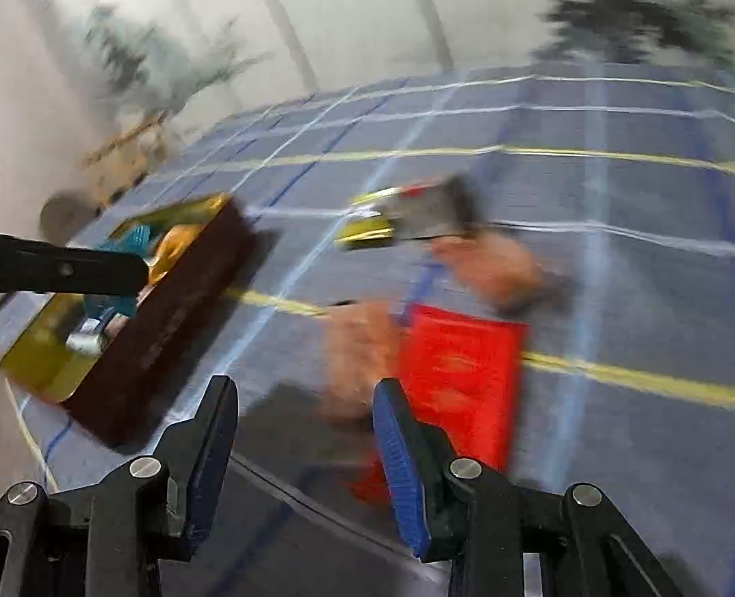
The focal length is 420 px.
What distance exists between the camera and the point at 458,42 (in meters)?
0.999

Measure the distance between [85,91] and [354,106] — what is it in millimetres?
3224

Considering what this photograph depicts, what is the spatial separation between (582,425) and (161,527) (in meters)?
0.172

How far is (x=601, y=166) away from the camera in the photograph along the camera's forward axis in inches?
11.73

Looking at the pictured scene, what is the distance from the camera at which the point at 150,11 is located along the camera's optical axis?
1.341 m

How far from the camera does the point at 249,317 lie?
0.981 ft

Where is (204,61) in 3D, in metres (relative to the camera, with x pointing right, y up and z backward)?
(-0.658, 1.009, -1.479)

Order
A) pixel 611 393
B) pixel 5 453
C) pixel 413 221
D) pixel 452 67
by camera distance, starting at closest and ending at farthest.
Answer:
pixel 611 393 < pixel 413 221 < pixel 452 67 < pixel 5 453

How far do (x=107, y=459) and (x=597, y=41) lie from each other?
1.210 meters

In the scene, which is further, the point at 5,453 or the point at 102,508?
the point at 5,453

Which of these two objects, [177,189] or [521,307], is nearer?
[521,307]

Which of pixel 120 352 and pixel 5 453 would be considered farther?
pixel 5 453

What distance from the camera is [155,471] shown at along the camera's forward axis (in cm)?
7.1

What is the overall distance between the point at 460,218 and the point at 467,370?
4.19 inches

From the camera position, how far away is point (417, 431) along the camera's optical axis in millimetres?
97

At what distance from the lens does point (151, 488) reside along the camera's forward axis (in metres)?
0.068

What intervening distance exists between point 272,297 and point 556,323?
0.201m

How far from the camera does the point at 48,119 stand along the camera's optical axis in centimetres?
233.4

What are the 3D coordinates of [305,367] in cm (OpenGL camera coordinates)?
(-3.6, -4.1, -24.7)

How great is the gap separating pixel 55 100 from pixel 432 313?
3.565 meters

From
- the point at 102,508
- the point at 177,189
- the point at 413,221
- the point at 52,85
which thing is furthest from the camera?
the point at 52,85

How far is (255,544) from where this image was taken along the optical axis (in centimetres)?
16.9

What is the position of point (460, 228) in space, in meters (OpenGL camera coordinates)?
(0.059, 0.043, -0.258)
